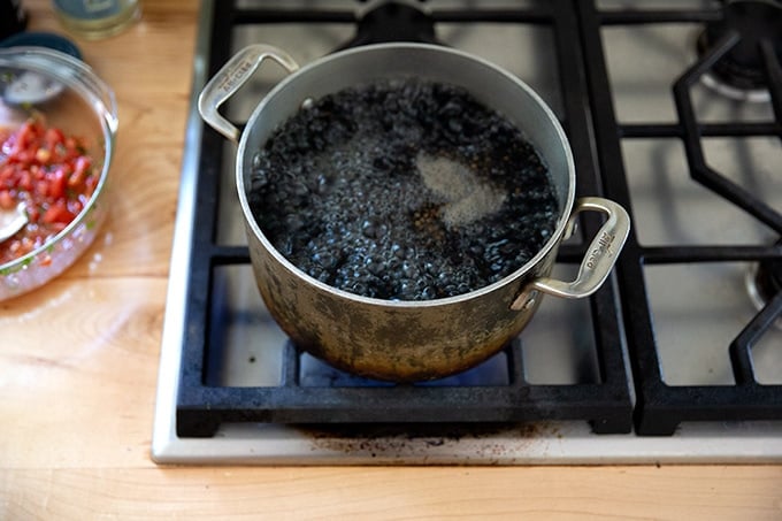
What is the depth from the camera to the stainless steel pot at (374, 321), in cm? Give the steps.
Edges: (241, 211), (628, 213)
Real size across the line of sight ≈ 27.0 cm
Size in pixels = sqrt((628 - 241)^2 + (213 - 211)^2) = 387 px
Focal length ≈ 900 px
Distance from the camera = focal length * real size / size in pixels = 900 * 27.0 / 387 = 62.8 cm
